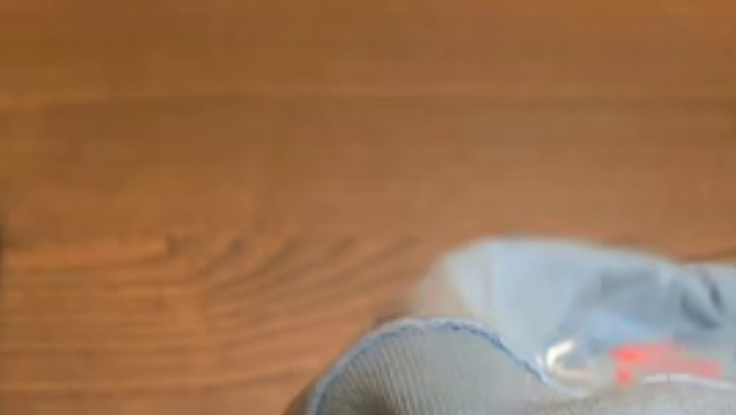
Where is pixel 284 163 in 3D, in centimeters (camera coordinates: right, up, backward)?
(-4.7, 2.6, -52.2)

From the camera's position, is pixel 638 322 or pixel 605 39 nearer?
pixel 638 322

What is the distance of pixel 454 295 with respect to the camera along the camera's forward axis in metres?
0.488

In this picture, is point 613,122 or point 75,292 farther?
point 613,122

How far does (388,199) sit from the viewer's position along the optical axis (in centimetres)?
51.6

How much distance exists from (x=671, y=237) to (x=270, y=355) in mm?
240

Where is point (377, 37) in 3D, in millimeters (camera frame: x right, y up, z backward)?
(7, 106, -555)

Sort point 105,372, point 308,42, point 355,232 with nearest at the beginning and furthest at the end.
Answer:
point 105,372
point 355,232
point 308,42

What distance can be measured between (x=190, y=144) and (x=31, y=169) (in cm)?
8.6

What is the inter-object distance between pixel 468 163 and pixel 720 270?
0.161 meters

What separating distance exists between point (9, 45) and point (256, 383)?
24.7 cm

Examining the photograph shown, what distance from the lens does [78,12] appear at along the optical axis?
552mm

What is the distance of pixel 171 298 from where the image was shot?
49.1 centimetres

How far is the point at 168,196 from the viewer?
1.679 feet

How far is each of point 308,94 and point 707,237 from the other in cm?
25.3

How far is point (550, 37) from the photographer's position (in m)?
0.560

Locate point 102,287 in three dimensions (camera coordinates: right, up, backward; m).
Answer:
(-0.138, -0.042, -0.492)

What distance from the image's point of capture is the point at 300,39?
55.2 cm

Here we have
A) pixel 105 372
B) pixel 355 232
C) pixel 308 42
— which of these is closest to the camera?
pixel 105 372

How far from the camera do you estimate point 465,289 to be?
48.9 centimetres

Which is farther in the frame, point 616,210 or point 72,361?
point 616,210

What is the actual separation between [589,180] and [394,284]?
13.4 centimetres

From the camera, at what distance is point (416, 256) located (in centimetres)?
50.4
